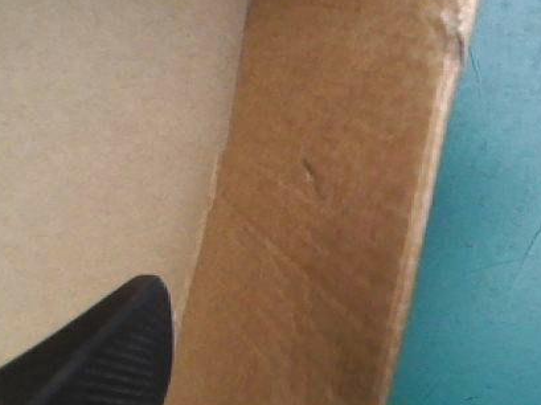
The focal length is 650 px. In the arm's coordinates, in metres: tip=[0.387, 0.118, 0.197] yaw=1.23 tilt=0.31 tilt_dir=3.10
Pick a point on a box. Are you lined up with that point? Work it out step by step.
Box: pixel (105, 19)
Where the gripper would land: (370, 325)
Gap right in the image ≈ -0.104 m
Gap up in the image ≈ 0.070 m
Image right, in the arm's axes = (cos(yaw), sin(yaw)) = (cos(1.23), sin(1.23)) = (0.334, 0.942)
Image up, in the arm's axes = (-sin(yaw), cos(yaw)) = (-0.942, 0.334)
Move = gap right × image right + gap up × image up = -0.104 × (0.334, 0.942) + 0.070 × (-0.942, 0.334) = (-0.101, -0.075) m
Goal = tip + move = (0.387, 0.118) + (-0.101, -0.075) = (0.286, 0.043) m
Distance to move = √((-0.101)² + (-0.075)²) = 0.126 m
Lined up (within 0.02 m)? 0.126 ≥ 0.02, so no
